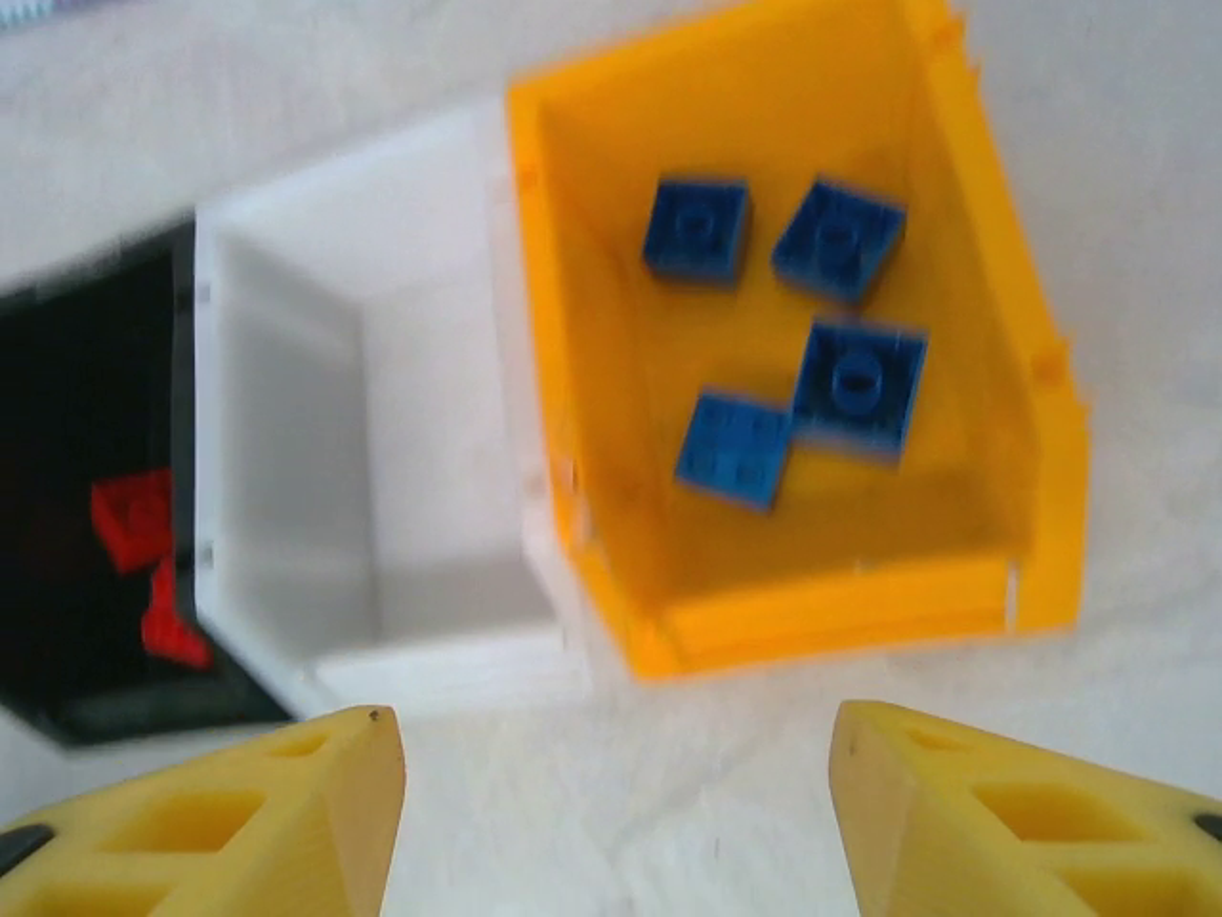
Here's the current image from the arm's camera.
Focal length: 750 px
Starting at the middle of the photo, does the path to the blue brick near [837, 243] head towards or away from the left border? Answer: Away from
Suppose I mirror this picture across its horizontal axis. Would the blue brick near [837, 243] then appear on the right or left? Answer: Right
